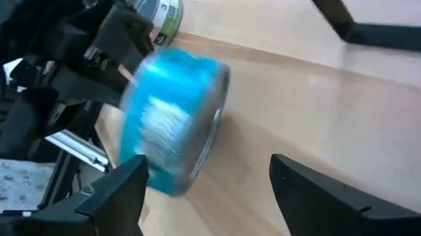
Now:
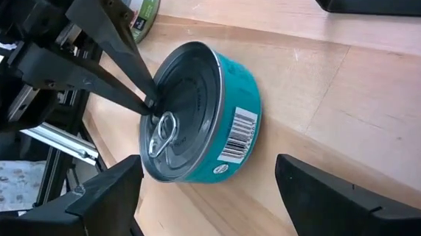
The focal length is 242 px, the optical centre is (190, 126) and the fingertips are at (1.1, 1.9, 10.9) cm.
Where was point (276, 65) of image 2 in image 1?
[291, 88]
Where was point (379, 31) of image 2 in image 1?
[395, 64]
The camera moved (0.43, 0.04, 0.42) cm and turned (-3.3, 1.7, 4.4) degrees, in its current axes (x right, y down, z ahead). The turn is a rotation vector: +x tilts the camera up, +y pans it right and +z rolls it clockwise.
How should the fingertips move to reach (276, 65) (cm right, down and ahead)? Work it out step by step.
Match in image 1: (291, 88)
Lens distortion: small
Corrected for the turn = (291, 88) rotated by (3.3, -1.7, -4.4) degrees = (280, 67)
Parallax in x = 280 - 276 = 4 px, too small to triangulate
Depth ≈ 13.8 cm
Right of the camera = (x - centre x) · depth / focal length = (276 - 190) · 13.8 / 242 = 4.9 cm
Down from the camera = (y - centre y) · depth / focal length = (65 - 126) · 13.8 / 242 = -3.5 cm
From the fingertips = (right, down, depth) - fingertips = (4.9, -3.5, 13.8) - (1.1, 1.9, 10.9) = (3.8, -5.4, 2.9) cm
Would closing now pinch that exact spot? no
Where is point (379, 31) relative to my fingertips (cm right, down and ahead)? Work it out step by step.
Match in image 1: (395, 64)
Lens distortion: small
Corrected for the turn = (395, 64) rotated by (3.3, -1.7, -4.4) degrees = (381, 35)
Parallax in y = 35 - 31 = 4 px, too small to triangulate
Depth ≈ 10.2 cm
Right of the camera ≈ 8.1 cm
Down from the camera ≈ -4.1 cm
From the fingertips = (right, down, depth) - fingertips = (8.1, -4.1, 10.2) - (1.1, 1.9, 10.9) = (7.0, -6.0, -0.7) cm
Would closing now pinch that exact spot? no
